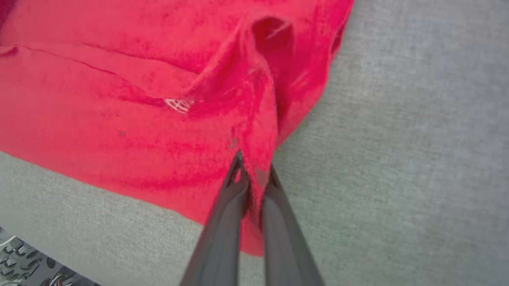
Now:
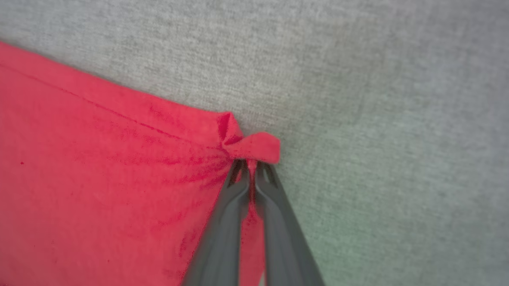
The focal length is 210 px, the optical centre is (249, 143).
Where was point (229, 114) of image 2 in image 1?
moved
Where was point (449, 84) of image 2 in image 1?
out of view
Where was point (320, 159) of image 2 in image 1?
[407, 15]
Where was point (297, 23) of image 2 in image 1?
out of view
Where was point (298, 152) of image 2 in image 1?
[387, 11]
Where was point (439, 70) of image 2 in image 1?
out of view
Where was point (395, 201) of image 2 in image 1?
[477, 47]
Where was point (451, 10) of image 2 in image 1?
out of view
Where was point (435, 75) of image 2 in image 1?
out of view
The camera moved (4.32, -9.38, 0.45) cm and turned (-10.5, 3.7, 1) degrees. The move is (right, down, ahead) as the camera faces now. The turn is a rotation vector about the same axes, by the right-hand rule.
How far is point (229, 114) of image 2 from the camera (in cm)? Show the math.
In image 1: it moved, so can't triangulate
Depth ≈ 9.1 cm
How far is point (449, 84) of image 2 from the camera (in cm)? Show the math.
In image 1: out of view, so can't triangulate
Depth ≈ 8.3 cm
